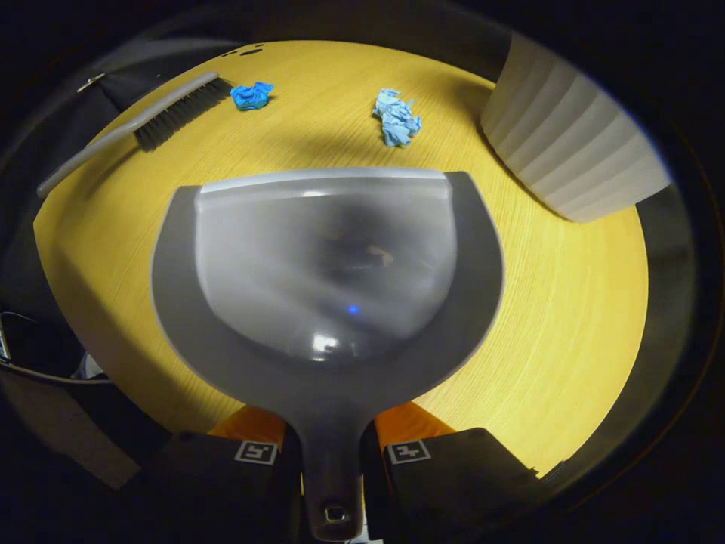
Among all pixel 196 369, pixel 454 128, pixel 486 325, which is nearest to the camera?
pixel 196 369

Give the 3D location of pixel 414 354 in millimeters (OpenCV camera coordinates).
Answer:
(32, 55, 133)

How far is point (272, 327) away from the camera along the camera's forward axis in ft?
0.46

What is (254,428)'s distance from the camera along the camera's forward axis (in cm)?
7.5

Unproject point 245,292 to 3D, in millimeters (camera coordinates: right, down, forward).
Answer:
(-75, 15, 142)

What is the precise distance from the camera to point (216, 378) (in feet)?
0.30

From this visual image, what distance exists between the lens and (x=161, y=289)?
4.00 inches

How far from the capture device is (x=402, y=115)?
7.15 inches

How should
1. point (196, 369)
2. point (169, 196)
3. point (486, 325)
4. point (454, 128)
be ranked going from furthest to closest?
1. point (454, 128)
2. point (169, 196)
3. point (486, 325)
4. point (196, 369)

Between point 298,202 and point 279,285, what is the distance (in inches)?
2.59

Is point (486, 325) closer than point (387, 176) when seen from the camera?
Yes

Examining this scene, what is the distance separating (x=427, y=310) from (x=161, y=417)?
23.2 cm

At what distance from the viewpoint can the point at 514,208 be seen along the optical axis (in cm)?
17.8

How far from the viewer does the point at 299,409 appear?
3.73 inches

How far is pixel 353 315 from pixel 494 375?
11.5 centimetres

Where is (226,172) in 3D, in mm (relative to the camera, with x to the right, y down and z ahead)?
(-110, -97, 164)

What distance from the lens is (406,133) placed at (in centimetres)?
17.6

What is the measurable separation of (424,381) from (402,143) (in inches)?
7.80

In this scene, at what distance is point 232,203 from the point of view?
0.15m

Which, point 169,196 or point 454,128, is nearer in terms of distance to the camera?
point 169,196

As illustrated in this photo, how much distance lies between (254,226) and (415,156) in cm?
14.6

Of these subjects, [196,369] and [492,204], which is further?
[492,204]

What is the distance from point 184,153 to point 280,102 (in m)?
0.12
